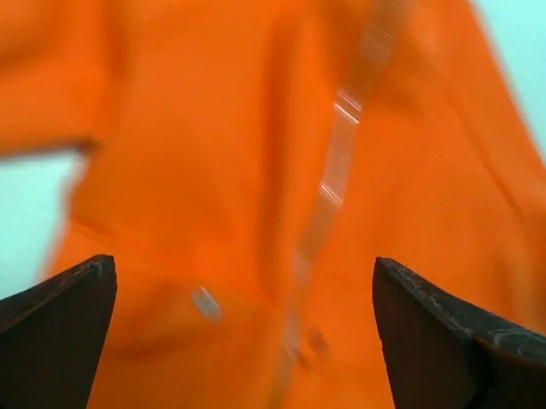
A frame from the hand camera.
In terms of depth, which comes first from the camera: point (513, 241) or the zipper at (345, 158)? zipper at (345, 158)
